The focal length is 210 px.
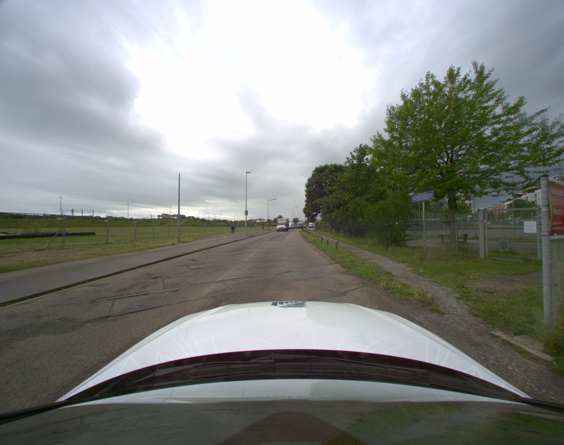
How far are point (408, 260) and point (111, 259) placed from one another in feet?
40.5

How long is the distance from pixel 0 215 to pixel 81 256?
3639 mm

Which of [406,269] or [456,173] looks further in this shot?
[456,173]

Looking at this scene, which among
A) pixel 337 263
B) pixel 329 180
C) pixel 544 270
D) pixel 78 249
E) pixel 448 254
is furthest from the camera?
pixel 329 180

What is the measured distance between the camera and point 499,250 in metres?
10.4

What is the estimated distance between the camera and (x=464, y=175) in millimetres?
11131

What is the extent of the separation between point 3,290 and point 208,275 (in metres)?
4.33

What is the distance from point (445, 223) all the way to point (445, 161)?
328 centimetres

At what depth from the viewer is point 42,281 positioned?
553 centimetres

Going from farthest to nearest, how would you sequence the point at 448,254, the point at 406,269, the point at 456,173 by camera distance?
the point at 456,173, the point at 448,254, the point at 406,269

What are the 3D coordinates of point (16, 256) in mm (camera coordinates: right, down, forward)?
(-12529, 1637, 9800)

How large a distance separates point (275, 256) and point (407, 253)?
6324 mm

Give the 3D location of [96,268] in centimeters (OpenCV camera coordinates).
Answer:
(-639, 158, 713)

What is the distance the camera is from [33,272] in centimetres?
648

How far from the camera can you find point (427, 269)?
22.0 ft

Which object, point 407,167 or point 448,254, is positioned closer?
point 448,254

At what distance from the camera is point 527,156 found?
9.94m

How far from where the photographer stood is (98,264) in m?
7.88

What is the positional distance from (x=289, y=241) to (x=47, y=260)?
557 inches

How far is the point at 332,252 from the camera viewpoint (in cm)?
1005

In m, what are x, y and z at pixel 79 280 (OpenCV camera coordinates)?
(-5.49, 1.57, 5.61)

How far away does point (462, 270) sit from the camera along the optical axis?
6.65 m

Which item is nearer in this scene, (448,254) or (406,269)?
(406,269)
